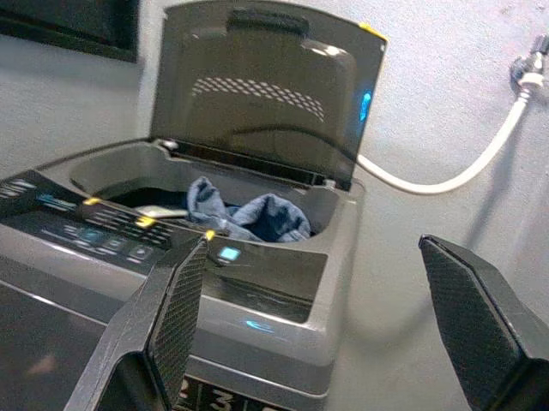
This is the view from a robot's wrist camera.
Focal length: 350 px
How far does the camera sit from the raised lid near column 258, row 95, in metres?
0.663 m

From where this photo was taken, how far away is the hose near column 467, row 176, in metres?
0.587 m

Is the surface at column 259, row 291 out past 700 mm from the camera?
No

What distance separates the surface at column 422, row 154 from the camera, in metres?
0.748 m

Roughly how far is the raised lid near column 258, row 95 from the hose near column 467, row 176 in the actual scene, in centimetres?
39.7 cm

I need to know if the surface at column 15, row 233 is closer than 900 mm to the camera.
Yes

